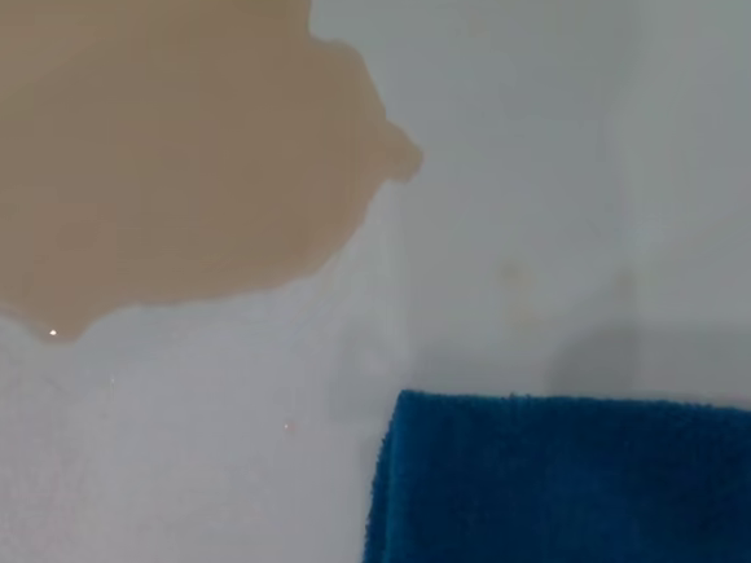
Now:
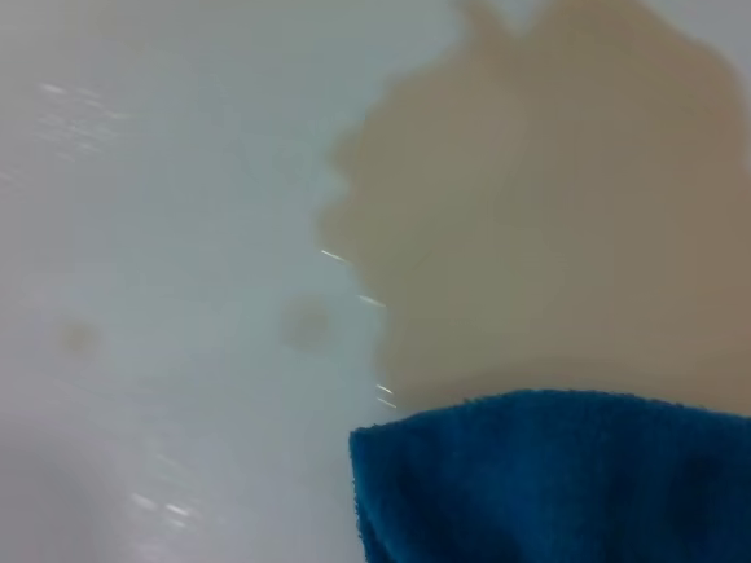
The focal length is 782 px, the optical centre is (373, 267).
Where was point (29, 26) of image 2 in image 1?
out of view
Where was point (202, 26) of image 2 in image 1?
out of view
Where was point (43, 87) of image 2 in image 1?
out of view
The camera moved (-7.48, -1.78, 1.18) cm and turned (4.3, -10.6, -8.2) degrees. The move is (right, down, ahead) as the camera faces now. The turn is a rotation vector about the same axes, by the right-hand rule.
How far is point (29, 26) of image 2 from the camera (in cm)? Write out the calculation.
Same point in image 1: out of view, so can't triangulate
Estimated depth ≈ 23.9 cm
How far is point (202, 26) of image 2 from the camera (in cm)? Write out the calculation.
Same point in image 1: out of view, so can't triangulate
Estimated depth ≈ 23.6 cm
